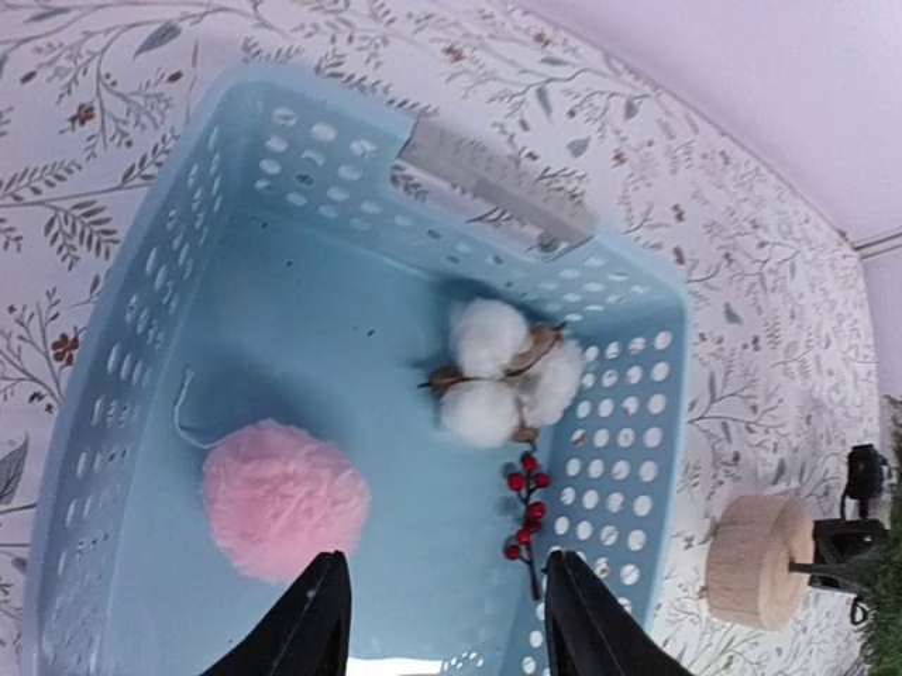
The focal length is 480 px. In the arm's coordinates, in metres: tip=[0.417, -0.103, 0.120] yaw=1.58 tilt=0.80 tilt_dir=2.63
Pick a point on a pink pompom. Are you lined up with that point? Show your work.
Pink pompom: pixel (286, 500)
Going straight down, the gripper lands at: (354, 522)
Offset right in the picture ≈ -0.024 m
Offset up in the picture ≈ 0.008 m
Picture right, in the arm's axes = (cos(yaw), sin(yaw)) = (cos(1.58), sin(1.58)) = (-0.009, 1.000)
Picture up, in the arm's axes = (-sin(yaw), cos(yaw)) = (-1.000, -0.009)
Move = offset right * picture right + offset up * picture up = -0.024 * (-0.009, 1.000) + 0.008 * (-1.000, -0.009) = (-0.008, -0.024) m
Goal = tip + move = (0.417, -0.103) + (-0.008, -0.024) = (0.409, -0.127) m
Length of the move = sqrt((-0.008)^2 + (-0.024)^2) = 0.025 m
Lined up (within 0.02 m)? 0.025 >= 0.02, so no
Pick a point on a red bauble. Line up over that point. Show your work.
Red bauble: pixel (515, 479)
Going straight down, the gripper lands at: (354, 522)
Offset right in the picture ≈ 0.089 m
Offset up in the picture ≈ 0.010 m
Picture right, in the arm's axes = (cos(yaw), sin(yaw)) = (cos(1.58), sin(1.58)) = (-0.009, 1.000)
Picture up, in the arm's axes = (-sin(yaw), cos(yaw)) = (-1.000, -0.009)
Move = offset right * picture right + offset up * picture up = 0.089 * (-0.009, 1.000) + 0.010 * (-1.000, -0.009) = (-0.011, 0.089) m
Goal = tip + move = (0.417, -0.103) + (-0.011, 0.089) = (0.406, -0.014) m
Length of the move = sqrt((-0.011)^2 + 0.089^2) = 0.090 m
Lined up before the move (within 0.02 m)? 0.090 >= 0.02, so no
